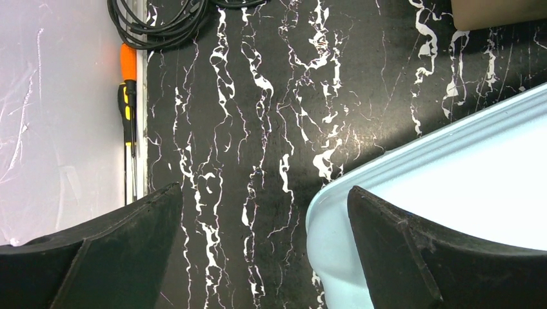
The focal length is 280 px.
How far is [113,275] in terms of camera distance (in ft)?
0.276

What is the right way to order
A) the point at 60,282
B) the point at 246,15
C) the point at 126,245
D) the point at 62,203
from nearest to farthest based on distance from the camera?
1. the point at 60,282
2. the point at 126,245
3. the point at 62,203
4. the point at 246,15

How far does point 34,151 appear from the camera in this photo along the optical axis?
31.0 cm

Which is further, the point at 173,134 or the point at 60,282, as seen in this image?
the point at 173,134

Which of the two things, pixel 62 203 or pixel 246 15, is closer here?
pixel 62 203

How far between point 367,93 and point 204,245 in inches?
12.20

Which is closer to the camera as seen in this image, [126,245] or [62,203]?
[126,245]

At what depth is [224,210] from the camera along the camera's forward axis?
0.395 meters

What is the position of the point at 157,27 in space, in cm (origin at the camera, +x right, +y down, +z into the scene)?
(-16.1, -18.9, 40.2)

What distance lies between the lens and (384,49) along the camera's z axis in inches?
14.37

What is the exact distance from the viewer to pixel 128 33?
42.5 cm

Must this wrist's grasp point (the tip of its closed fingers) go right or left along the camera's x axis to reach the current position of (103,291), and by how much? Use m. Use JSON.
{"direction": "left", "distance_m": 0.045}

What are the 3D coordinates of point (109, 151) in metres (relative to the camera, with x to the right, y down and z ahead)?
(-0.249, -0.009, 0.435)

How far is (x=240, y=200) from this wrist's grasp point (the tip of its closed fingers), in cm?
24.9

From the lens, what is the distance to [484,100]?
0.346 m

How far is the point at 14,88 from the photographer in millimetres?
289

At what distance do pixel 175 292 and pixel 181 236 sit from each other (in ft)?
0.274

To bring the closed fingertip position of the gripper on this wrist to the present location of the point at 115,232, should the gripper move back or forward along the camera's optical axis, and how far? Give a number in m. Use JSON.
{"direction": "back", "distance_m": 0.064}

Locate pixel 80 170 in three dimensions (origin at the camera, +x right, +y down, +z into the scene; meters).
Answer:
(-0.256, 0.019, 0.376)

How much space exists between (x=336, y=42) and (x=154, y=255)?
353 mm

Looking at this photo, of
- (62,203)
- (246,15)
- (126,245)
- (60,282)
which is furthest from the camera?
(246,15)

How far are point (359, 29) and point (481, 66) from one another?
159 millimetres

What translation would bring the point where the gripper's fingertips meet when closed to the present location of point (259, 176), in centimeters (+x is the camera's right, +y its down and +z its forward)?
(-1.0, 0.9, 23.9)

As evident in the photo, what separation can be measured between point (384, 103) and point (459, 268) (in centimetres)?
33.4

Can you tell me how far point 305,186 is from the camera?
14.92 inches

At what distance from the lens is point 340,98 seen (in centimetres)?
37.3

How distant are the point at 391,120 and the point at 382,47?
97 mm
